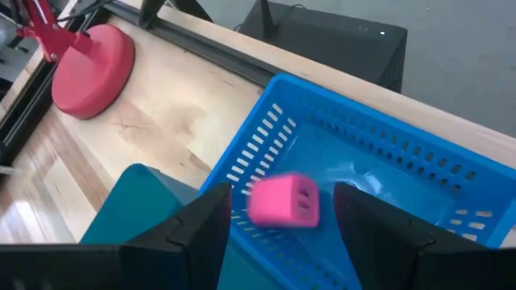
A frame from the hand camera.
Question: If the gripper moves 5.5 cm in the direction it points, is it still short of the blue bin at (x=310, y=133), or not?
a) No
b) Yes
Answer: b

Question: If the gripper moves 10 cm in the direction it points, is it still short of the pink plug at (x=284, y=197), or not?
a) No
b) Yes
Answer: a

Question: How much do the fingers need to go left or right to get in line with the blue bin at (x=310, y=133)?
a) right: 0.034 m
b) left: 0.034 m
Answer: a

